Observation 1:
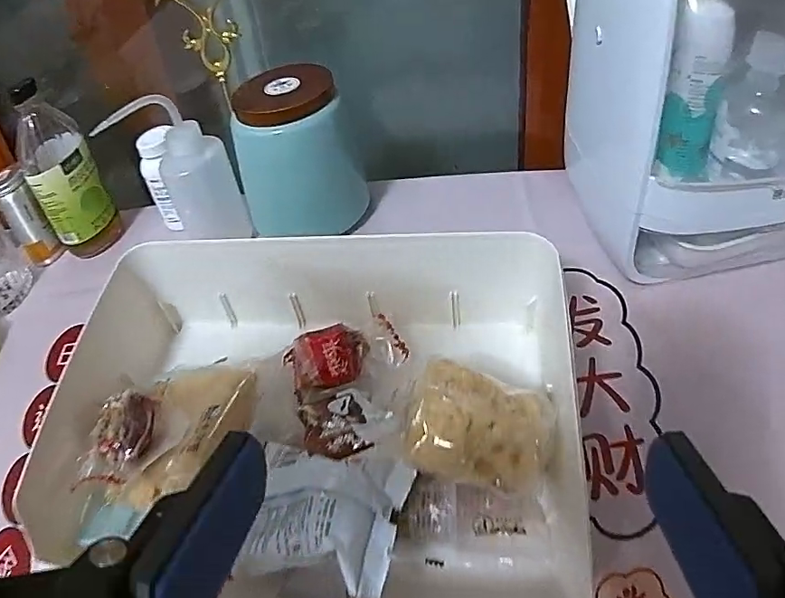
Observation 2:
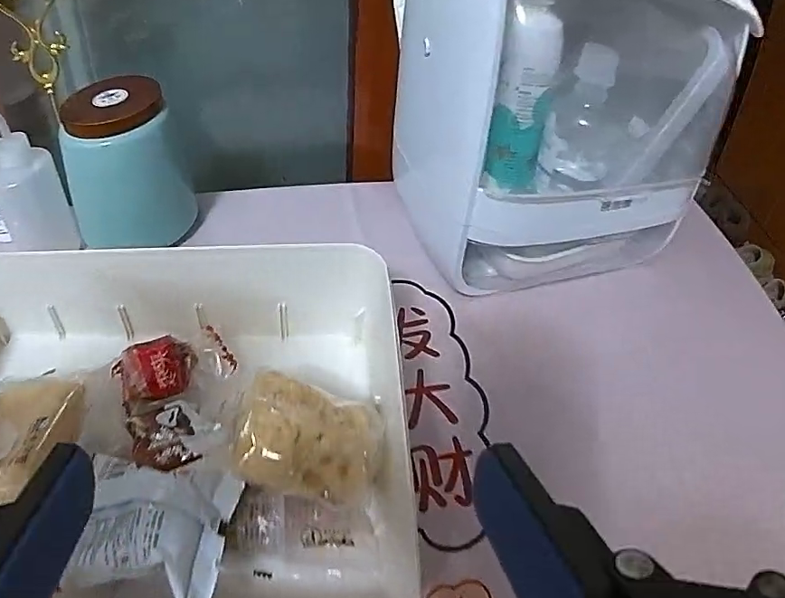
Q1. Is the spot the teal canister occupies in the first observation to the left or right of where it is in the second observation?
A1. right

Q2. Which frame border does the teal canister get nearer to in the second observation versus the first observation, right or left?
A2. left

